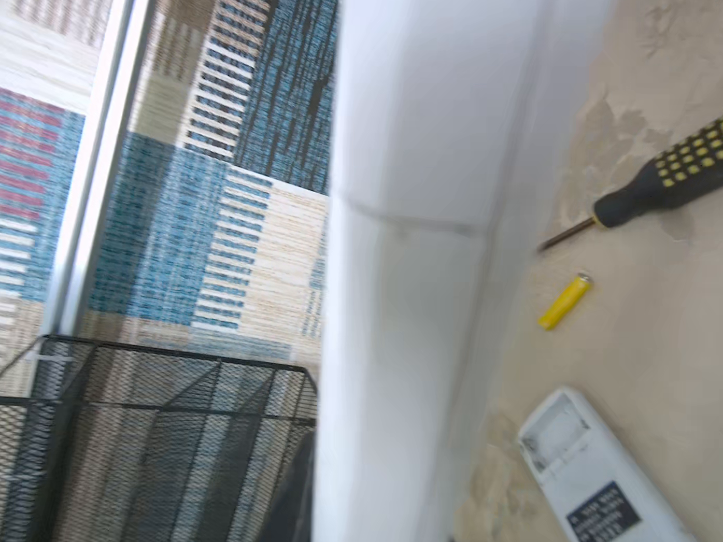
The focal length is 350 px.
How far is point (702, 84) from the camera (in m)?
0.20
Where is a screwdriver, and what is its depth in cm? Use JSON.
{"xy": [679, 182], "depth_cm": 17.4}
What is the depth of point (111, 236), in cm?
43.7
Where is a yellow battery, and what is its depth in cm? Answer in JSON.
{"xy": [579, 285], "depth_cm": 22.6}
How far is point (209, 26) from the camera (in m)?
0.45
